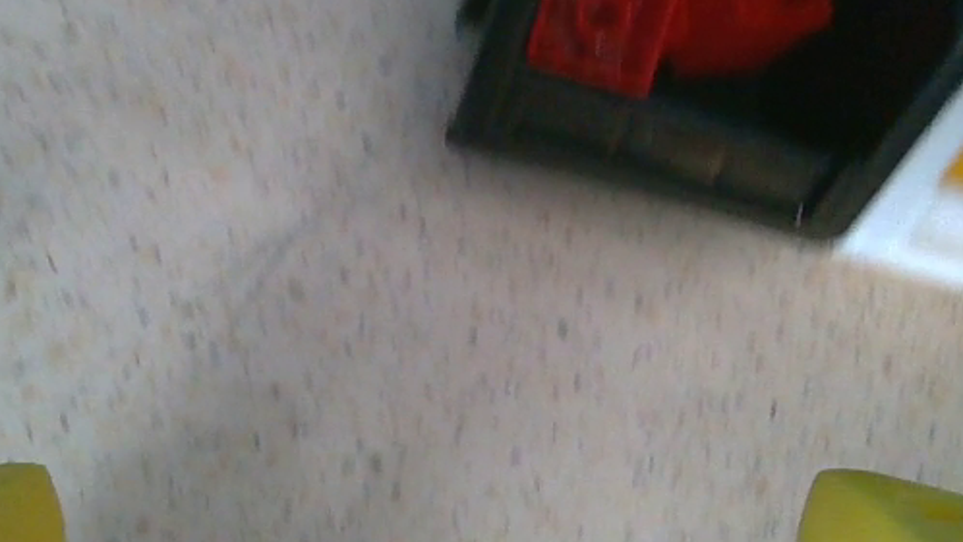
L/R of the black plastic bin seen at (793, 146) w.r.t. gripper: Right
forward reach from fingertips to the black plastic bin seen at (793, 146): 12.8cm
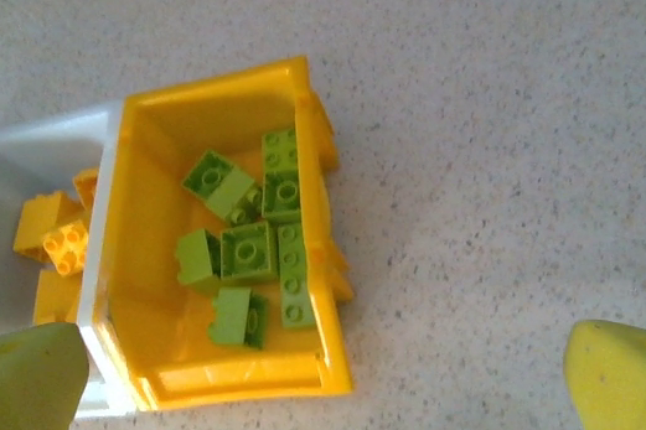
L/R of the yellow plastic bin seen at (150, 321) w.r.t. gripper: Left
forward reach from fingertips to the yellow plastic bin seen at (150, 321): 13.5cm
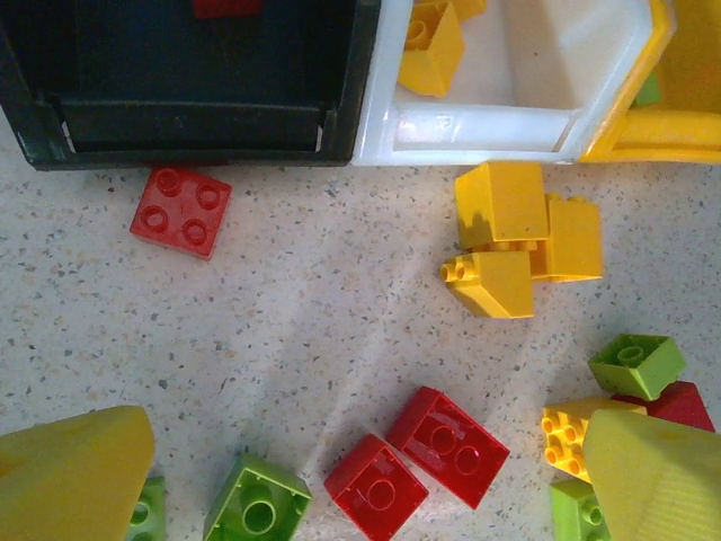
L/R of the red lego seen at (434, 433) w.r.t. gripper: Right
forward reach from fingertips to the red two-by-two brick seen at (184, 203): 10.1cm
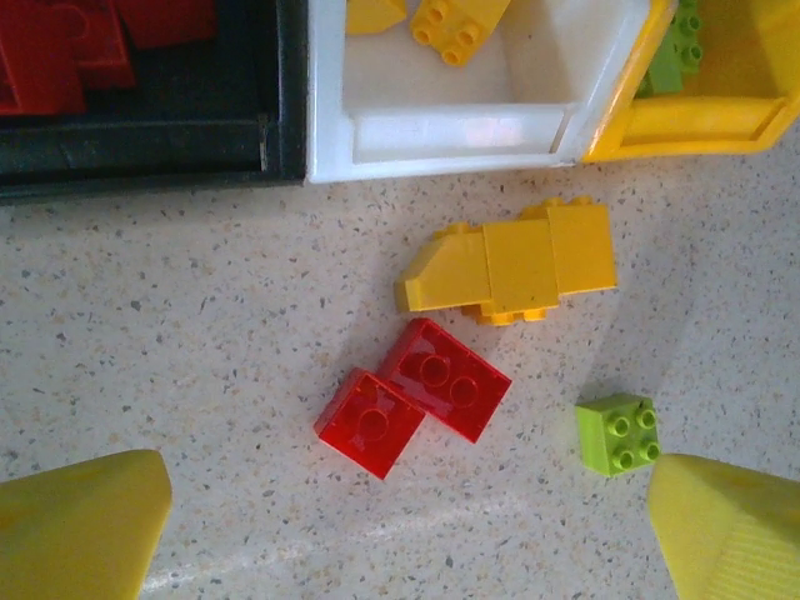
L/R of the lime-green brick seen at (618, 431) w.r.t. gripper: Right
forward reach from fingertips to the lime-green brick seen at (618, 431): 10.9cm
